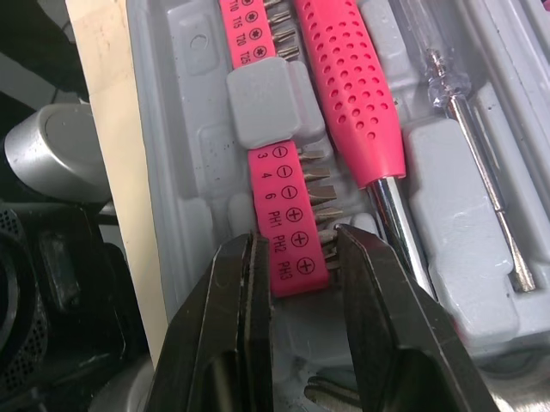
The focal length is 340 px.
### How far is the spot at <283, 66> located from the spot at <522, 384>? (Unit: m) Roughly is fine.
0.11 meters

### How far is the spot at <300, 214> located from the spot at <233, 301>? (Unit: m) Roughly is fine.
0.05 meters

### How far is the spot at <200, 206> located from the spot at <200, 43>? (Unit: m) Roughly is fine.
0.07 meters

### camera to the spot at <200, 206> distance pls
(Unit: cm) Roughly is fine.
Looks like 12 centimeters.

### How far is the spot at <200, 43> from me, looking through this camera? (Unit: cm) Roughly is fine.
Estimated at 14 centimeters.

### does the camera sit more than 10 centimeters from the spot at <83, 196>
yes

